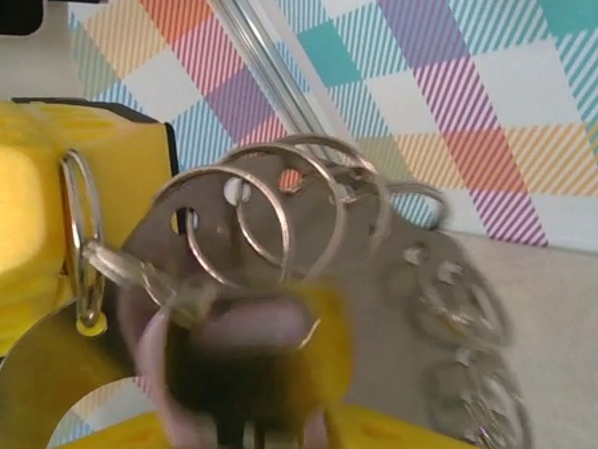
**Question:** camera to the spot at pixel column 267, row 113 longer than camera to the spot at pixel column 544, row 235?
**Answer:** yes

**Question:** Which is nearer in depth, the spot at pixel column 148, row 427 or the spot at pixel column 532, row 149? Answer in a sentence.
**Answer:** The spot at pixel column 148, row 427 is the nearer one.

**Question:** How long would a straight line from the spot at pixel column 544, row 235 to the spot at pixel column 188, row 319 be (millimeters)? Tell me briefly.
**Answer:** ~647 mm

**Question:** What is the distance between the camera and the spot at pixel column 188, row 319 (millimeters)? Tell me briefly.
**Answer:** 75 mm from the camera.

**Question:** Depth of the spot at pixel column 410, row 47 from the viewer (millimeters)? Tell me briefly.
**Answer:** Looks like 603 mm.

**Question:** Estimate the distance from the camera to the spot at pixel column 104, row 167. [millimeters] Tell me briefly.
**Answer:** Maybe 76 mm.

**Question:** Quick check: how far is the spot at pixel column 104, row 167 from the spot at pixel column 148, row 427 (millimeters)? Tell me briefly.
**Answer:** Around 41 mm.

